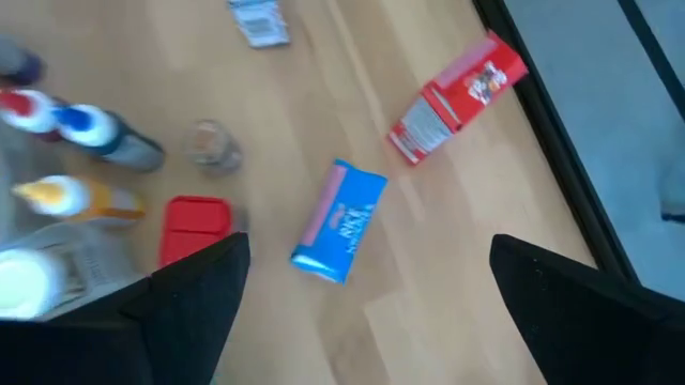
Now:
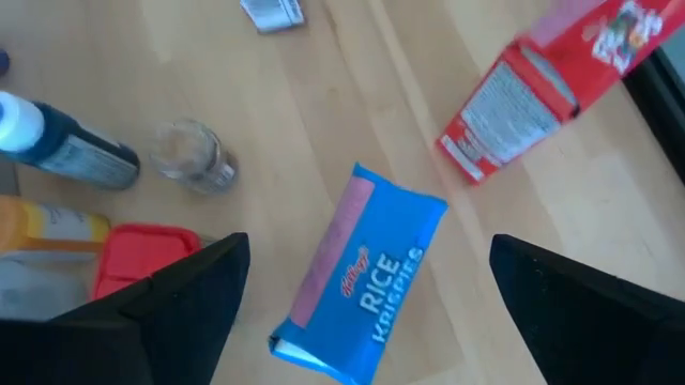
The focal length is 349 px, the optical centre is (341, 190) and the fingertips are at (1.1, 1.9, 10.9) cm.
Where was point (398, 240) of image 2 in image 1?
[360, 200]
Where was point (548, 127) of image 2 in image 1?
[447, 134]
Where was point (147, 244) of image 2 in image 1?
[195, 208]
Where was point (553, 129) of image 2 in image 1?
[450, 135]
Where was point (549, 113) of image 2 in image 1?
[446, 127]
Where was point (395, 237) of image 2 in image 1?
[358, 198]
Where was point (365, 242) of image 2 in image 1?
[342, 200]
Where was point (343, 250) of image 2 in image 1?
[331, 205]
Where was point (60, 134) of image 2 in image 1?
[123, 134]
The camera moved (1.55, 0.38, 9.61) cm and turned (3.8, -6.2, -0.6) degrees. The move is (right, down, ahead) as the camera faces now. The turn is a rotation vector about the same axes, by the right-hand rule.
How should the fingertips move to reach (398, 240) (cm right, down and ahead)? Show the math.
Same point in image 1: (360, 200)
Lens distortion: small
With the camera's turn undone = (360, 200) rotated by (-3.8, 6.2, 0.6) degrees = (398, 224)
Parallax in y = 224 - 240 = -16 px
Pixels from centre = 224 - 190 = 34 px
Depth = (focal length * move down - pixels from centre * move ahead) / parallax = (349 * 0.38 - 34 * 9.61) / (-16) = (132.62 - 326.74) / (-16) = -194.12 / (-16) = 12.1 cm
Right of the camera = (x - centre x) * depth / focal length = (398 - 341) * 12.1 / 349 = 2.0 cm
Down from the camera = (y - centre y) * depth / focal length = (240 - 190) * 12.1 / 349 = 1.7 cm
Offset = (right, down, depth) - fingertips = (2.0, 1.7, 12.1) - (1.1, 1.9, 10.9) = (0.9, -0.2, 1.2) cm
Would the fingertips close on that exact spot? maybe
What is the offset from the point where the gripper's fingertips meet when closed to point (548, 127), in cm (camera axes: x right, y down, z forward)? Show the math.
Same point in image 1: (447, 134)
Lens distortion: small
With the camera's turn undone = (447, 134) rotated by (-3.8, 6.2, 0.6) degrees = (489, 157)
Parallax in x = 489 - 548 = -59 px
Pixels from centre = 489 - 341 = 148 px
Depth = (focal length * move right - pixels from centre * move ahead) / parallax = (349 * 1.55 - 148 * 9.61) / (-59) = (540.95 - 1422.28) / (-59) = -881.33 / (-59) = 14.9 cm
Right of the camera = (x - centre x) * depth / focal length = (548 - 341) * 14.9 / 349 = 8.8 cm
Down from the camera = (y - centre y) * depth / focal length = (127 - 190) * 14.9 / 349 = -2.7 cm
Offset = (right, down, depth) - fingertips = (8.8, -2.7, 14.9) - (1.1, 1.9, 10.9) = (7.7, -4.6, 4.0) cm
Would the fingertips close on that exact spot? no
